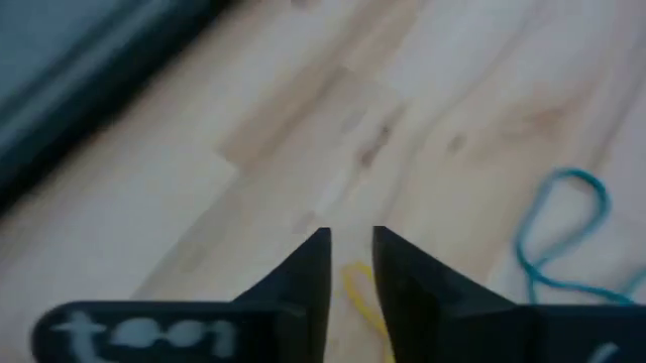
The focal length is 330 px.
range to the point at (x=345, y=112): 19 cm.
depth reading for the point at (x=480, y=52): 20 cm.
distance the point at (x=456, y=186) to the point at (x=129, y=125): 20 cm.
farther target (the point at (x=304, y=41), the point at (x=456, y=186)): The point at (x=304, y=41).
closest to lens, the point at (x=510, y=179) or the point at (x=322, y=307): The point at (x=322, y=307).
the point at (x=129, y=125) distance from lens: 21 cm.
the point at (x=304, y=41) to the point at (x=322, y=307) dist: 19 cm.
distance between the point at (x=510, y=179) and the point at (x=345, y=112): 9 cm.
